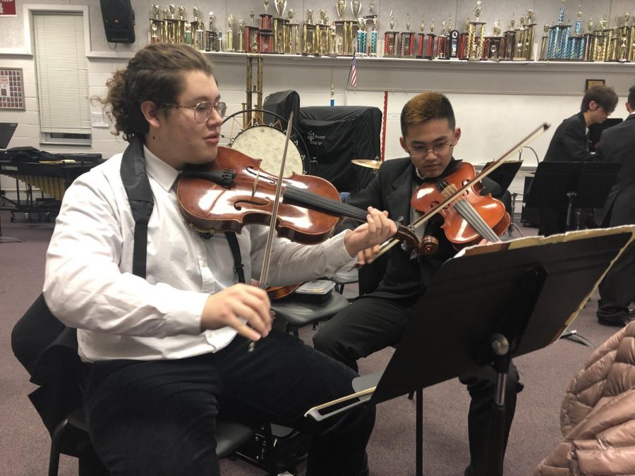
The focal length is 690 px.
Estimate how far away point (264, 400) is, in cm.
216.4
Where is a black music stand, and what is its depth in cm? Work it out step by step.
Location: (571, 186)
Endpoints: (528, 194), (614, 178)
Apparent span = √((614 - 528)² + (194 - 178)²) = 87 px
True span ≈ 48.8 cm
Depth = focal length · true span / apparent span = 690 · 48.8 / 87 = 387.0 cm
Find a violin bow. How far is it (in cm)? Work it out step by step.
Location: (274, 216)
Endpoints: (250, 350), (291, 113)
Apparent span = √((291 - 250)² + (350 - 113)²) = 241 px
True span ≈ 67.9 cm
Depth = focal length · true span / apparent span = 690 · 67.9 / 241 = 194.4 cm
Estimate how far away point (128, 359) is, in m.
2.08
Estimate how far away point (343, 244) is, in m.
2.31
